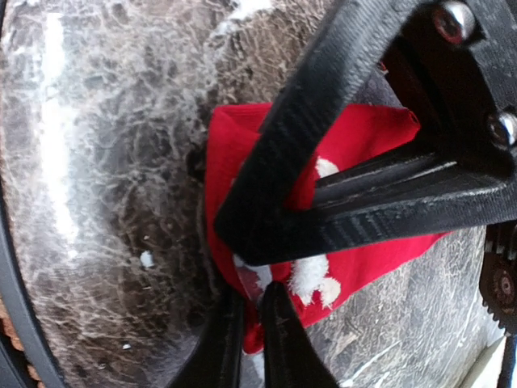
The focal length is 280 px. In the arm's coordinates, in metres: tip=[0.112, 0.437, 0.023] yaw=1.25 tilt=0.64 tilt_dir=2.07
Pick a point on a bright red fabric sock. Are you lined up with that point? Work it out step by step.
Bright red fabric sock: pixel (367, 131)
Going straight down, the gripper lands at: (237, 277)
Error right in the picture ≈ 0.050 m
Error up in the picture ≈ 0.051 m
Picture right, in the arm's axes = (cos(yaw), sin(yaw)) = (cos(1.25), sin(1.25)) = (0.315, 0.949)
Picture up, in the arm's axes = (-sin(yaw), cos(yaw)) = (-0.949, 0.315)
Move = error right * picture right + error up * picture up = 0.050 * (0.315, 0.949) + 0.051 * (-0.949, 0.315) = (-0.033, 0.064) m
Goal = tip + move = (0.112, 0.437) + (-0.033, 0.064) = (0.079, 0.501) m
Length of the move = sqrt((-0.033)^2 + 0.064^2) = 0.072 m
Lined up (within 0.02 m)? 0.072 >= 0.02, so no
